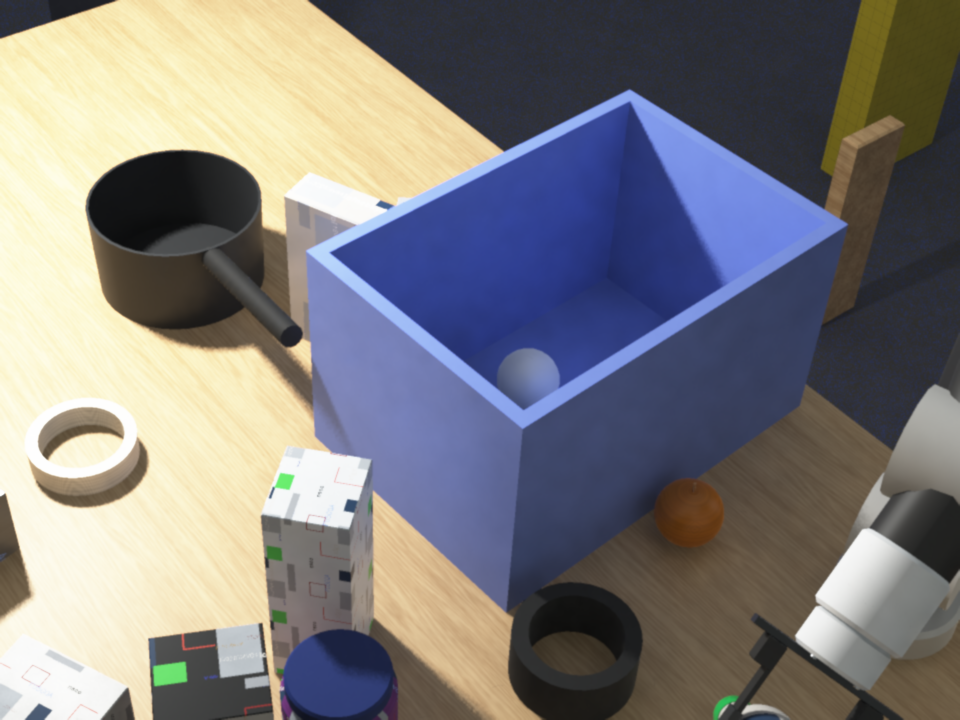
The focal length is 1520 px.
| the pot at (179, 221) ↔ the box at (318, 548) distance (feet) | 2.0 |
| the ball at (527, 377) ↔ the surface at (568, 107) distance (feet) | 6.7 |
| the surface at (479, 548) ↔ the surface at (948, 237) distance (feet) | 6.7 |
